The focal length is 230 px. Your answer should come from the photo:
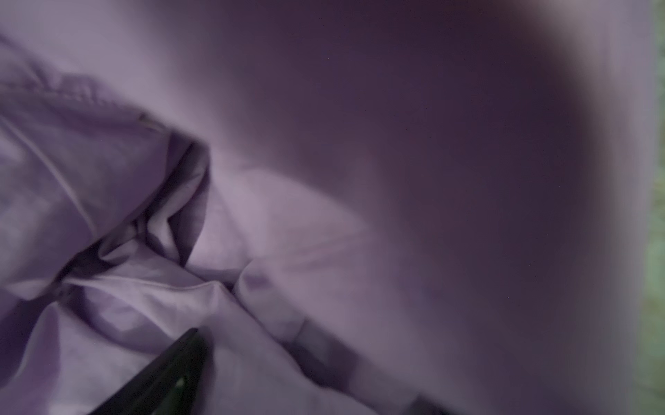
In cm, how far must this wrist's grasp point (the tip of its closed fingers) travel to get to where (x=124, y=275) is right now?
8.4

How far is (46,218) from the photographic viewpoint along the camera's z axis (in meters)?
0.076

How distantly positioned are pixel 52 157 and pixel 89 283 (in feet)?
0.166

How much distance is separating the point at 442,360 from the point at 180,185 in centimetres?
12.7

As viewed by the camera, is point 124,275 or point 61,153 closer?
point 61,153

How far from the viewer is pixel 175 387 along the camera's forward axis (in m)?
0.072

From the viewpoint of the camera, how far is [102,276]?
0.313ft

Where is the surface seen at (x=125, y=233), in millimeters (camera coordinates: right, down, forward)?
(-85, 11, 102)

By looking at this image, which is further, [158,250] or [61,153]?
[158,250]

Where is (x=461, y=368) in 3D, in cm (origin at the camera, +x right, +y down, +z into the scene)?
(4.9, 5.1, 7.9)

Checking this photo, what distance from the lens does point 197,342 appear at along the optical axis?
0.081m

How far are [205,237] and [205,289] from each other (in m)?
0.021

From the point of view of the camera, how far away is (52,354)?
0.092 meters

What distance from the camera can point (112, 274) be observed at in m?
0.096

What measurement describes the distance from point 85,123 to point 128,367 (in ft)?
0.277

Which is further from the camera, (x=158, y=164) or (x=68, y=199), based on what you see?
(x=158, y=164)

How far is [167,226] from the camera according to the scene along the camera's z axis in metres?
0.105

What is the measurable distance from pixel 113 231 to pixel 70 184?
30 millimetres

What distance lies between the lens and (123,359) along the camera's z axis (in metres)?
0.089

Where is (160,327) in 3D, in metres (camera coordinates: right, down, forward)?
(-0.061, 0.043, 0.090)

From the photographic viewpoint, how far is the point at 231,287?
0.099m

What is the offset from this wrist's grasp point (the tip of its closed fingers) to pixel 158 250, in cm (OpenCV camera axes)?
(-7.2, -3.3, 0.9)

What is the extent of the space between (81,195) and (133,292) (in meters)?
0.039
